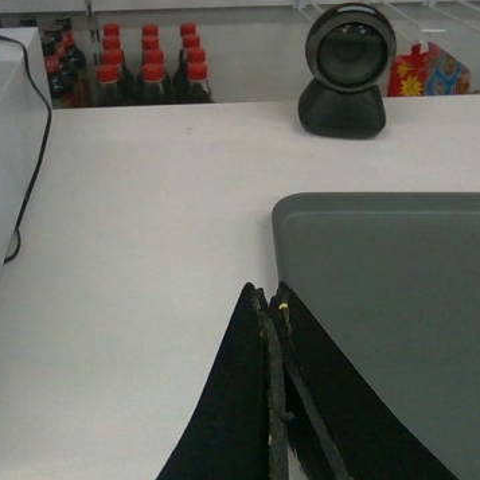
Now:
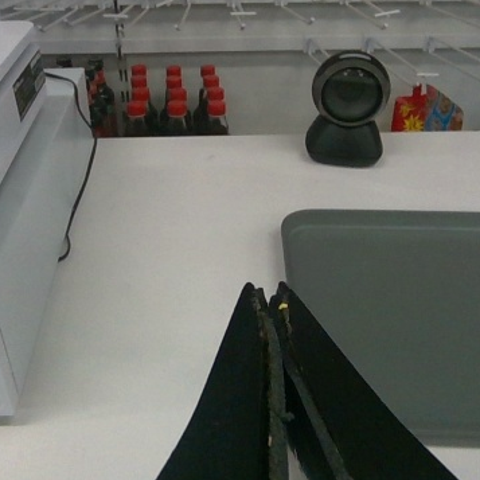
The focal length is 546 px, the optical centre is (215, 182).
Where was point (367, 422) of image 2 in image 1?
on the gripper
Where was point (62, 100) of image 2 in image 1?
[7, 66]
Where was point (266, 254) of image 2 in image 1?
[255, 247]
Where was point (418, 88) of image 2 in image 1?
[417, 46]
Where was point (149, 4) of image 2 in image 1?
out of view
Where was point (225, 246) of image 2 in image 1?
[205, 239]
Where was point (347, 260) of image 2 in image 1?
[350, 253]
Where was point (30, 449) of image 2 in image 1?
out of view
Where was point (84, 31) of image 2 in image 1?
out of view
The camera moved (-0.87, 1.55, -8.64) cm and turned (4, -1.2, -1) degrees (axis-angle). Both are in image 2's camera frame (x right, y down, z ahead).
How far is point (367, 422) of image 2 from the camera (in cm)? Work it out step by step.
Match in image 1: it moves with the camera, so can't triangulate
Depth: about 6.7 cm
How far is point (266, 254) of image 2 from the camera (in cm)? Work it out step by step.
Match in image 1: (255, 247)
Lens distortion: small
Corrected for the turn = (255, 247) rotated by (-4, 1.2, 1) degrees = (266, 287)
Shift in y = 287 - 254 = 33 px
Pixels from centre = 287 - 182 = 105 px
Depth = (focal length * move down - pixels from centre * move ahead) / shift = (546 * 1.55 - 105 * (-8.64)) / 33 = (846.3 - (-907.2)) / 33 = 1753.5 / 33 = 53.1 cm
